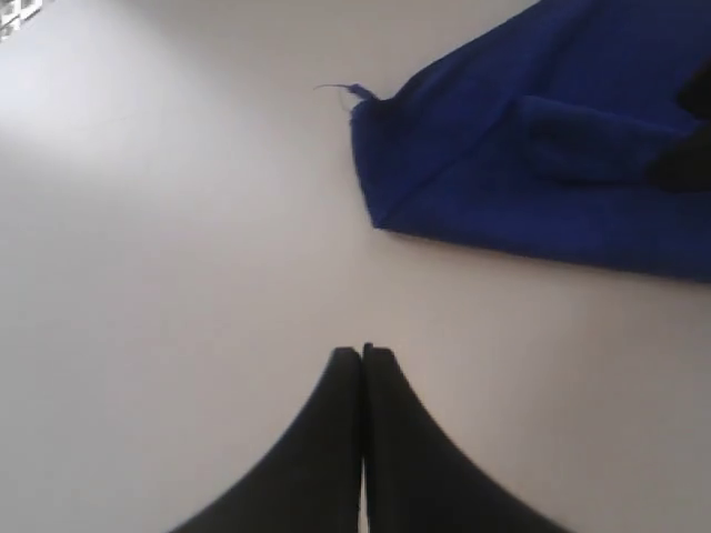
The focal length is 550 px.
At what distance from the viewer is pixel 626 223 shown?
0.296 m

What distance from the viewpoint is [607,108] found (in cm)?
31.9

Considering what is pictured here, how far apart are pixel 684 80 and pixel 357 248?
212 millimetres

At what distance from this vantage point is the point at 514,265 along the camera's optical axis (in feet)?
1.040

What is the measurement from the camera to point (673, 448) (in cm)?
25.7

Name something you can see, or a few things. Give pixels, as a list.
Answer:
- loose thread [356,89]

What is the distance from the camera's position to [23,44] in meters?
0.667

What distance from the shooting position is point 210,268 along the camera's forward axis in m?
0.421

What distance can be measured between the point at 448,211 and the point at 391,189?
0.042 metres

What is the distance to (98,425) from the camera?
41.9cm

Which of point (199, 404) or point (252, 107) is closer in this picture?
point (199, 404)

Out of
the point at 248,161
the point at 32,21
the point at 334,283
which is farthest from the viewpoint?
the point at 32,21

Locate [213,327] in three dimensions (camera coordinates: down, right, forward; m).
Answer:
(0.062, -0.102, 0.400)

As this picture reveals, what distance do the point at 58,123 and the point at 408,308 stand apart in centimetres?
44.9

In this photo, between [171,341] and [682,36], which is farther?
[171,341]

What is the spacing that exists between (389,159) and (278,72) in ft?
0.486

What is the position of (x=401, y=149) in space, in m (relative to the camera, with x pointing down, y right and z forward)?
(-0.063, 0.033, 0.371)

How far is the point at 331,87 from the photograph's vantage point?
0.424 meters
